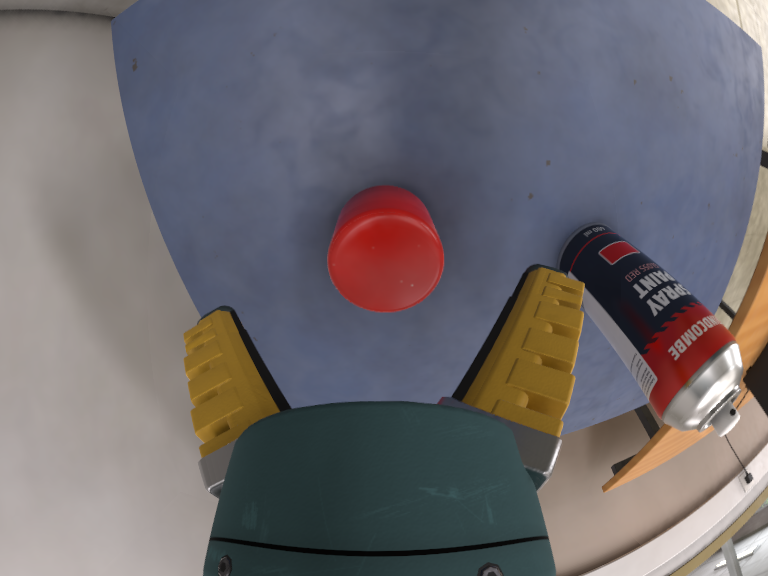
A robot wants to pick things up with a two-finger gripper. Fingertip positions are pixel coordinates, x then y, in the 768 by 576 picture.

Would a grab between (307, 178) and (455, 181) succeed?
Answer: No

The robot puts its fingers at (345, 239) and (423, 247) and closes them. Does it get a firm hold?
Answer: No

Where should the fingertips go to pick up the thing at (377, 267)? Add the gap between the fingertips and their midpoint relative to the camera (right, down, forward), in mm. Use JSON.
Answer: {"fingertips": [[316, 245], [452, 240]], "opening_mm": 85, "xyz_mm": [0, -28, 184]}

